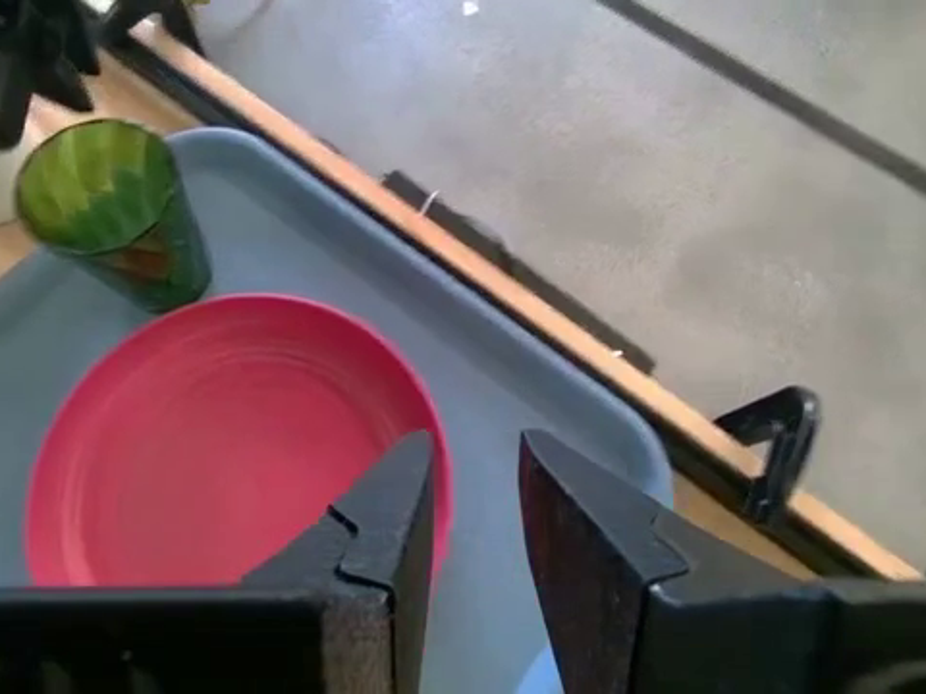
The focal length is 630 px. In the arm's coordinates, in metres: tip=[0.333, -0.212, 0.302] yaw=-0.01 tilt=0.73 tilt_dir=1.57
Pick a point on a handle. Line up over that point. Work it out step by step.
Handle: at (782, 417)
Spot straight below the gripper: (437, 555)
Offset right in the image ≈ 0.226 m
Offset up in the image ≈ 0.087 m
Image right, in the arm's axes = (cos(yaw), sin(yaw)) = (cos(-0.01), sin(-0.01)) = (1.000, -0.010)
Image up, in the arm's axes = (-sin(yaw), cos(yaw)) = (0.010, 1.000)
Move = offset right × image right + offset up × image up = 0.226 × (1.000, -0.010) + 0.087 × (0.010, 1.000) = (0.227, 0.085) m
New position = tip + move = (0.333, -0.212) + (0.227, 0.085) = (0.560, -0.127) m
Distance to move = √(0.227² + 0.085²) = 0.242 m
Lined up before moving (within 0.02 m)? 0.242 ≥ 0.02, so no
